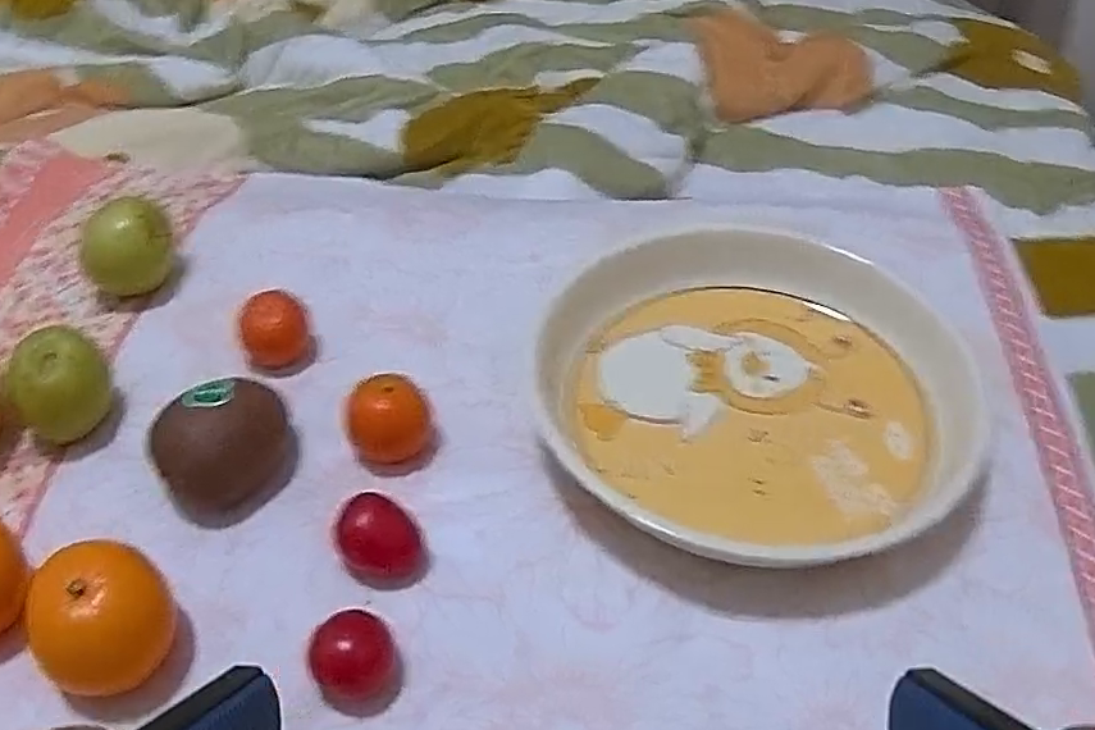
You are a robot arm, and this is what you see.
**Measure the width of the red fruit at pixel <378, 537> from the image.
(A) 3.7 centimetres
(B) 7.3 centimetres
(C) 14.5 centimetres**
(A) 3.7 centimetres

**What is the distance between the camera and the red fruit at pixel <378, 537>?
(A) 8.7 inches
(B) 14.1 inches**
(B) 14.1 inches

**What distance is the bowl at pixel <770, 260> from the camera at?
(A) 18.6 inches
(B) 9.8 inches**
(A) 18.6 inches

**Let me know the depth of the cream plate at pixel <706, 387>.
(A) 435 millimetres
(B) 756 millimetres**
(A) 435 millimetres

